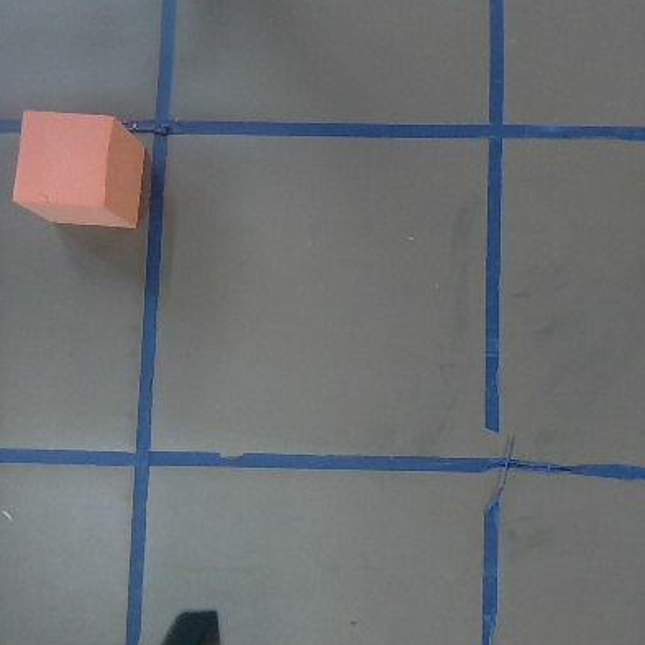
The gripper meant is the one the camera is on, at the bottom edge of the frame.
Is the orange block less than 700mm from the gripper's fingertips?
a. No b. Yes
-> b
